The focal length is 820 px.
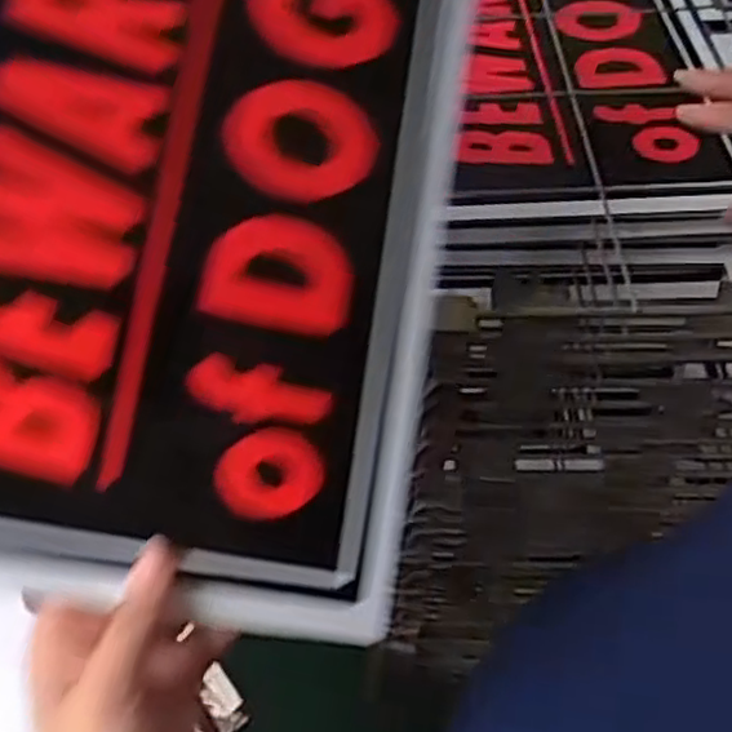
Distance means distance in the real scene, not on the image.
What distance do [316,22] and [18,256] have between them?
0.586ft

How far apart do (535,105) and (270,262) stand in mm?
330

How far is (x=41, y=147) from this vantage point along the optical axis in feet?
1.098

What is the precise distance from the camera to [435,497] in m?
0.664

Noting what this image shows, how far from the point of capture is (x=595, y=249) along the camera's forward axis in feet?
1.971

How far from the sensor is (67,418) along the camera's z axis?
1.108 ft

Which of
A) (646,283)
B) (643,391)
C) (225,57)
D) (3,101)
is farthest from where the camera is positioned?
(646,283)

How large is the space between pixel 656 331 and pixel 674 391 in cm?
6.2

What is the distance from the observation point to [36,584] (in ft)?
1.102

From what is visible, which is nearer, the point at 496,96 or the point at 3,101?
the point at 3,101

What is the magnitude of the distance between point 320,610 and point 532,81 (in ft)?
1.492

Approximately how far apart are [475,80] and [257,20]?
0.305 m

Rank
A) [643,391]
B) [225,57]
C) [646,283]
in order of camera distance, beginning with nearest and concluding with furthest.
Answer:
1. [225,57]
2. [643,391]
3. [646,283]

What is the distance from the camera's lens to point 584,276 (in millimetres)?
624

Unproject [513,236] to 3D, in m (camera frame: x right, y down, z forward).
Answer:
(0.103, -0.092, 0.585)

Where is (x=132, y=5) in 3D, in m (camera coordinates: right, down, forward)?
(-0.105, -0.162, 0.346)

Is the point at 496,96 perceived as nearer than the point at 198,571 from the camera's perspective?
No

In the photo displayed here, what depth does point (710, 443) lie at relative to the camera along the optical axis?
0.606 m

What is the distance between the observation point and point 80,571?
0.341 meters

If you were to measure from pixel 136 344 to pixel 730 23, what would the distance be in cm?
57.6

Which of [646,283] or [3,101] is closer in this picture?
[3,101]

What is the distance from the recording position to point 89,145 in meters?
0.342

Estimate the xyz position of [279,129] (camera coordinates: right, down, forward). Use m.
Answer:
(-0.040, -0.111, 0.373)
